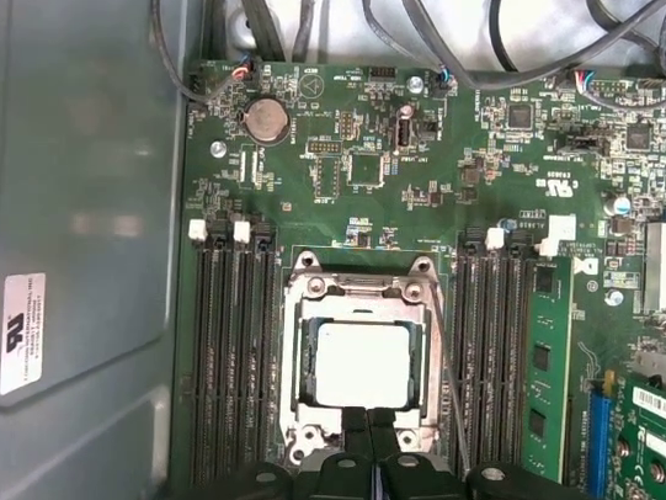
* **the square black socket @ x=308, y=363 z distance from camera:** 23.6 cm
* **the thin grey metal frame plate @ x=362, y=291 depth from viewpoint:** 23.1 cm
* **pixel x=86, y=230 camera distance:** 15.9 cm
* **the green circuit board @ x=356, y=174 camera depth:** 23.7 cm
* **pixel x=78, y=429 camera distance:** 16.0 cm
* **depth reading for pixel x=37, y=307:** 13.6 cm
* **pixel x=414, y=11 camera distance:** 18.1 cm
